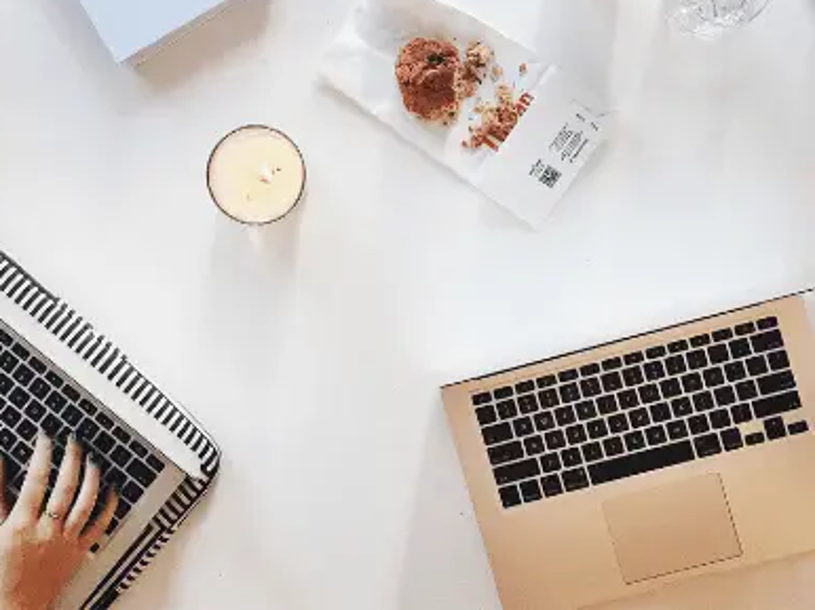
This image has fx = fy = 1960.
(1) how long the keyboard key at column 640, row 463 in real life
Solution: 0.09m
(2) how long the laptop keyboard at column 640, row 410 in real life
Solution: 0.26m
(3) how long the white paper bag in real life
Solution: 0.24m
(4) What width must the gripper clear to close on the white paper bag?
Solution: 0.12m
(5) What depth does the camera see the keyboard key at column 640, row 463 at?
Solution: 1.65m
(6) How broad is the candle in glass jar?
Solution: 0.09m
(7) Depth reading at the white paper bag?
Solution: 1.70m
